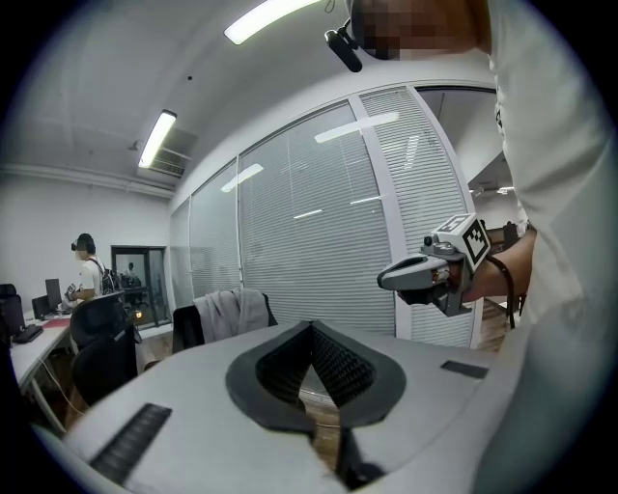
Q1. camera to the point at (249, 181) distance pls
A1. 133.5 cm

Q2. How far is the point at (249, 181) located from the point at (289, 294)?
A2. 114.8 cm

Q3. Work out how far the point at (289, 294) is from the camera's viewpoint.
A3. 109.7 cm

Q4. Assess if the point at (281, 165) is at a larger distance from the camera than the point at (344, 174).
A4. yep

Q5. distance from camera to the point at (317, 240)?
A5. 101.5 cm

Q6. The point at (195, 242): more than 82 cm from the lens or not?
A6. yep

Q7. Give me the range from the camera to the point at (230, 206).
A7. 144.3 cm

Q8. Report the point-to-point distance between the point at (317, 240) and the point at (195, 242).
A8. 192.0 cm

